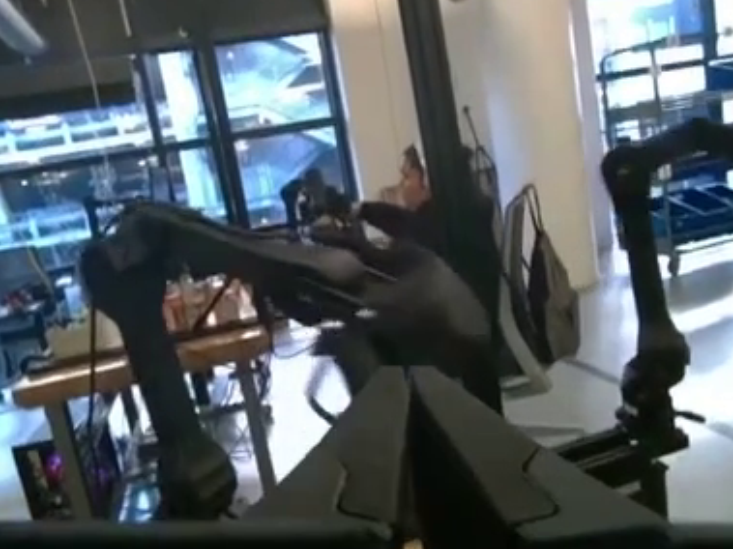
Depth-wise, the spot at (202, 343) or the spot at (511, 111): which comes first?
The spot at (202, 343), it seems.
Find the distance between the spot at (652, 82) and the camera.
Around 4.74 m.
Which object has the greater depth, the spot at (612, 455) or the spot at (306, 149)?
It's the spot at (306, 149).
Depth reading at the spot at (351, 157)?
Around 4.70 m.
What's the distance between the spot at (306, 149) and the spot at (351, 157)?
Around 0.34 m.
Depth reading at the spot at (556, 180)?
Somewhere near 4.51 m.
